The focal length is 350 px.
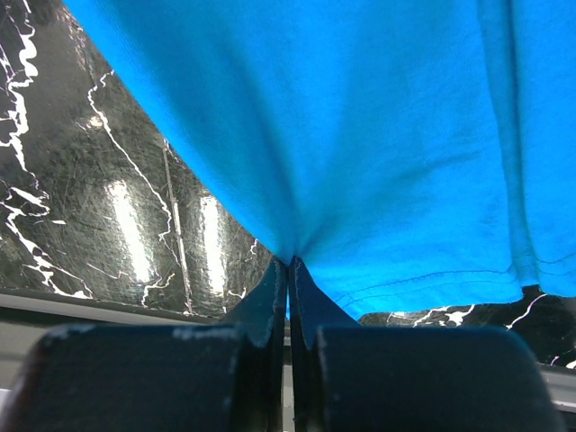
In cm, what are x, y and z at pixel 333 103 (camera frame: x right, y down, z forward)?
(1.3, -3.7, 11.3)

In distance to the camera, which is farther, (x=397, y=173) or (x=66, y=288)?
(x=66, y=288)

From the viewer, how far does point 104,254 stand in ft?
0.59

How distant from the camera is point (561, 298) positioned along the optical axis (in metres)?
0.17

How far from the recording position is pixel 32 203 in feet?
0.53

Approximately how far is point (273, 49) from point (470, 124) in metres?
0.07

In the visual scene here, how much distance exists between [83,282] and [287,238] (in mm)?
133

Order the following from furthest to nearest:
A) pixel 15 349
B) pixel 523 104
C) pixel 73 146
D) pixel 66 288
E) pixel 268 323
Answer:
pixel 15 349
pixel 66 288
pixel 73 146
pixel 523 104
pixel 268 323

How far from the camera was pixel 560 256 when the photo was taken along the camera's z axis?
13.8 centimetres

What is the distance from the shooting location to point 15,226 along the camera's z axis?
17.3 centimetres

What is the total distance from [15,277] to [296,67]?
0.675ft

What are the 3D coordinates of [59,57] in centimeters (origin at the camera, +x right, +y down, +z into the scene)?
(-7.6, -5.3, 11.4)

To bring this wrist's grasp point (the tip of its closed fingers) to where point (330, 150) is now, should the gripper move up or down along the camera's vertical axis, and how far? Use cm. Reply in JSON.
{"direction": "up", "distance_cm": 4.4}

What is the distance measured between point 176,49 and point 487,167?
0.360 feet

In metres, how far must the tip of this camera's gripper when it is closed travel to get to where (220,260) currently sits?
0.04

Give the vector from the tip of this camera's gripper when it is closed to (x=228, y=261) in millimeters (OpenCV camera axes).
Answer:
(-29, 1, 24)

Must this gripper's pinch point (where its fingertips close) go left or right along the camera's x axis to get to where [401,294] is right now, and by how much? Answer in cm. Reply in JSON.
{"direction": "right", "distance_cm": 5.5}

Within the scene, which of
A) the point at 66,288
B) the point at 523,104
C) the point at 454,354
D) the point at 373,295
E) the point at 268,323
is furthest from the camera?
the point at 66,288

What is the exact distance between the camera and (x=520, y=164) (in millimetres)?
121

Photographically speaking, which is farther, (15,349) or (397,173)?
(15,349)

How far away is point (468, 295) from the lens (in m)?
0.16

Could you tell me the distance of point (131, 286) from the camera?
0.20 meters

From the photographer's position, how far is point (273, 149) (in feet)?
0.41

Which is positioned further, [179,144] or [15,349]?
[15,349]

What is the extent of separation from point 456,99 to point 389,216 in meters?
0.05

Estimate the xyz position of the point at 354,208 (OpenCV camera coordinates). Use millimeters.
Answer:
(24, -4, 137)

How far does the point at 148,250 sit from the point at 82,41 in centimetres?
9.6
